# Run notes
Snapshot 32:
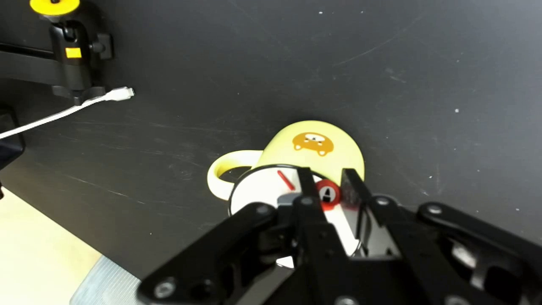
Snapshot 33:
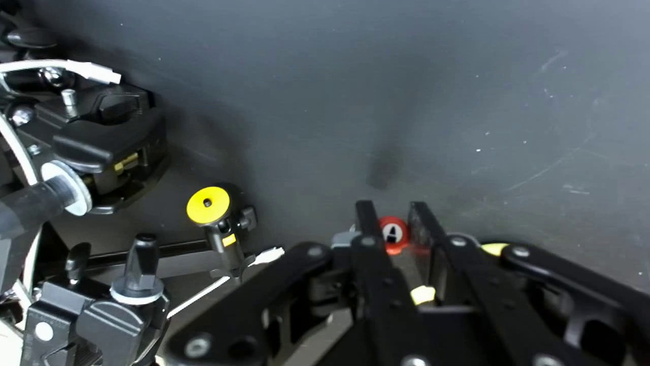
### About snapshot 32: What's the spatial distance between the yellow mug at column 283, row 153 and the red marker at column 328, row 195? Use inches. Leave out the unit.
2.0

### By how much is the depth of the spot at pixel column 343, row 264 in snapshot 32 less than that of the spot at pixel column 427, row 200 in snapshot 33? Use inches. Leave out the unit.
8.0

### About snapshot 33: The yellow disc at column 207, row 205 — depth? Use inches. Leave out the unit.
11.5

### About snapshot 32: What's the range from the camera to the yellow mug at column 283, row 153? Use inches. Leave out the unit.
8.3

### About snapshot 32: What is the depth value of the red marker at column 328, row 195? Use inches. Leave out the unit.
6.8

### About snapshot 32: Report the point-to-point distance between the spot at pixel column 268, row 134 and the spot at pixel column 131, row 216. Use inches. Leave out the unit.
9.8

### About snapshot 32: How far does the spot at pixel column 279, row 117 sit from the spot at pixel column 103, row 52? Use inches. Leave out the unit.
6.8

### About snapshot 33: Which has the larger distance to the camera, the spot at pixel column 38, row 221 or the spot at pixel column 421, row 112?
spot at pixel column 421, row 112

